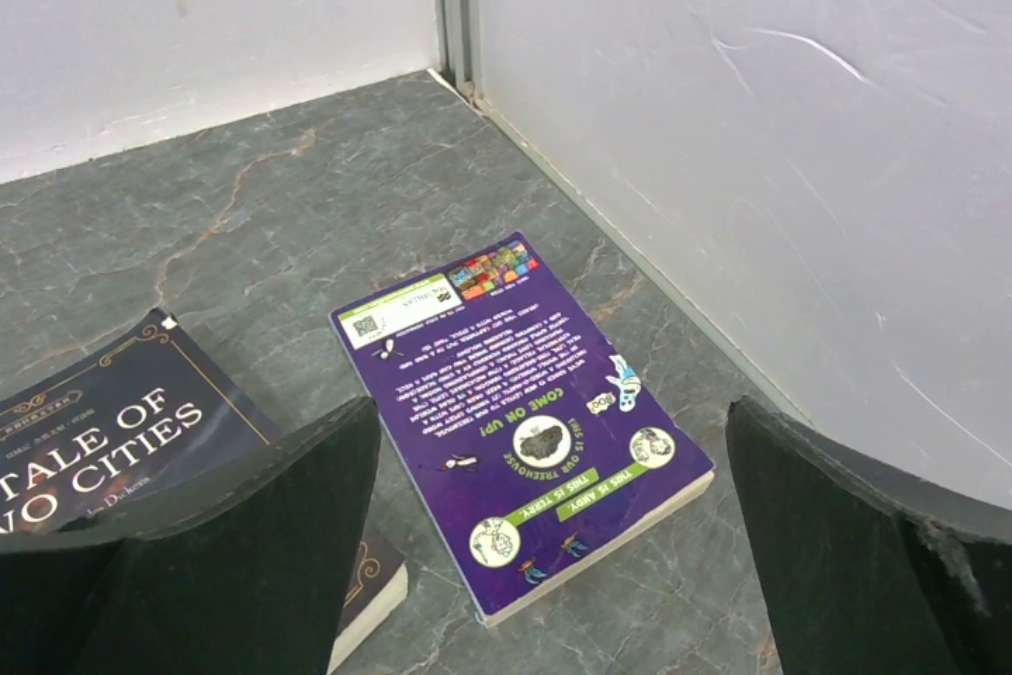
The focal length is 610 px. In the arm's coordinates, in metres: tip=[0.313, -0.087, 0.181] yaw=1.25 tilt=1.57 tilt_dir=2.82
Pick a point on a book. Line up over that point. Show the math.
Book: at (551, 463)
Where the gripper would land: (538, 599)
Error right in the image ≈ 0.005 m
Error up in the image ≈ 0.062 m
Image right, in the arm's axes = (cos(yaw), sin(yaw)) = (cos(1.25), sin(1.25)) = (0.315, 0.949)
Image up, in the arm's axes = (-sin(yaw), cos(yaw)) = (-0.949, 0.315)
Move = error right × image right + error up × image up = 0.005 × (0.315, 0.949) + 0.062 × (-0.949, 0.315) = (-0.057, 0.024) m
Target = tip + move = (0.313, -0.087) + (-0.057, 0.024) = (0.256, -0.063) m
Distance to move = √((-0.057)² + 0.024²) = 0.062 m
Already lined up (within 0.02 m)? 0.062 ≥ 0.02, so no
